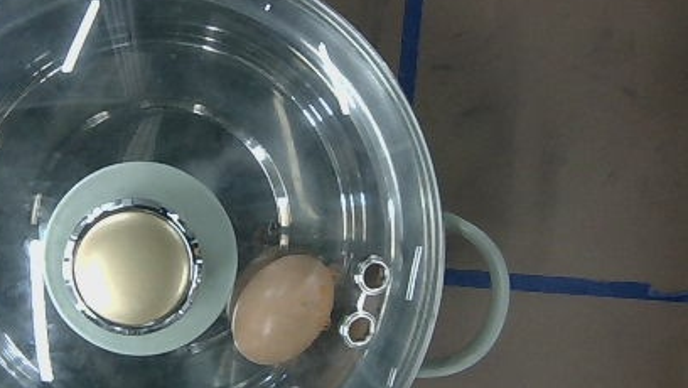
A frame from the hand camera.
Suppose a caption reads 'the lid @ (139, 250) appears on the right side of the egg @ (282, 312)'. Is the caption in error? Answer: yes
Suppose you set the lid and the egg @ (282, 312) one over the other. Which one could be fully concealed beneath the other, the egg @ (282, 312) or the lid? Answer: the egg
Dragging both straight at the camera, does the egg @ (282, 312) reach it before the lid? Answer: no
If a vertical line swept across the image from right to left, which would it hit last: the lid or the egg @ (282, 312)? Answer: the lid
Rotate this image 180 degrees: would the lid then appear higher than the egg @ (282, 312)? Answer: no
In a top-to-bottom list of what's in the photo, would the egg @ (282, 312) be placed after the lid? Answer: yes
